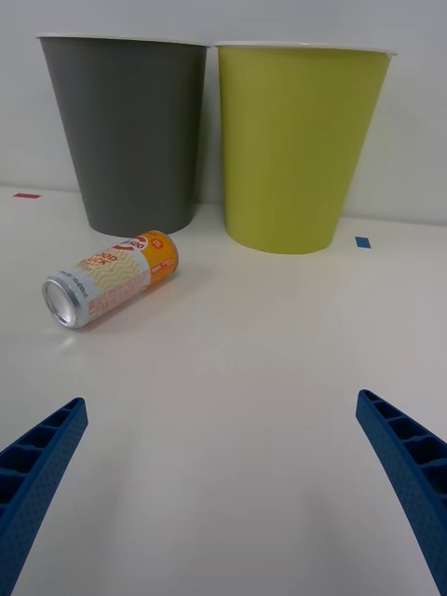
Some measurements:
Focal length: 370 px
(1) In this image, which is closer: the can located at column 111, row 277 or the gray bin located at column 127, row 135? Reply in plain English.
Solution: The can is closer to the camera.
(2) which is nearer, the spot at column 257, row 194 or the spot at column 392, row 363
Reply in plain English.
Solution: Should be the spot at column 392, row 363.
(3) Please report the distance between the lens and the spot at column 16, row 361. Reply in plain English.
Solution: Its depth is about 29.5 cm.
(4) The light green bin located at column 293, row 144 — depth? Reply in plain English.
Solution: The camera is 40.6 cm from the light green bin located at column 293, row 144.
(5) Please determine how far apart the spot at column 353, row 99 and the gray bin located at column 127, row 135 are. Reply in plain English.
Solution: They're about 25.7 cm apart.
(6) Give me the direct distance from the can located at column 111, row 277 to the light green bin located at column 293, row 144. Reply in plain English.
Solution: Roughly 24.8 cm.
